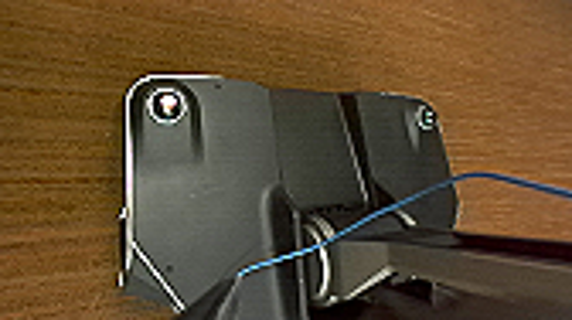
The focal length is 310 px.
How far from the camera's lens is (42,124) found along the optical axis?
0.61 m

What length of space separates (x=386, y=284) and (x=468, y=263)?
173mm

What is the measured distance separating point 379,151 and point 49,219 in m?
0.65

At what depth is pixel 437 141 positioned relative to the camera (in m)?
0.70

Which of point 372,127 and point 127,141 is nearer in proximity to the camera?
point 127,141

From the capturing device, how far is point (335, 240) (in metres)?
0.40

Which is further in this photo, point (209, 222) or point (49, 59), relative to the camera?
point (49, 59)

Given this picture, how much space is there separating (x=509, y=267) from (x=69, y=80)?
0.78 metres

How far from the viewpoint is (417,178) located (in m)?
0.64

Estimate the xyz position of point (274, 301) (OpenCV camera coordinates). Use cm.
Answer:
(-1.7, 20.3, 44.3)

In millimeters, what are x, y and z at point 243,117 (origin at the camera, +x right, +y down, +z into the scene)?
(-70, -70, 512)

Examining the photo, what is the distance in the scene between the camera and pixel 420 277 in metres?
0.30

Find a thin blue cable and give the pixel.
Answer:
[400, 205]

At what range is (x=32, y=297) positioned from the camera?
1.877ft

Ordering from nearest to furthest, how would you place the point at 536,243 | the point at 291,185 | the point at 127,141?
1. the point at 536,243
2. the point at 127,141
3. the point at 291,185

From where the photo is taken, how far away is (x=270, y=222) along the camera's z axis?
47.2 cm

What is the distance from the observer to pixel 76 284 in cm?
59.0

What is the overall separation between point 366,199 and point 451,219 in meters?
0.21
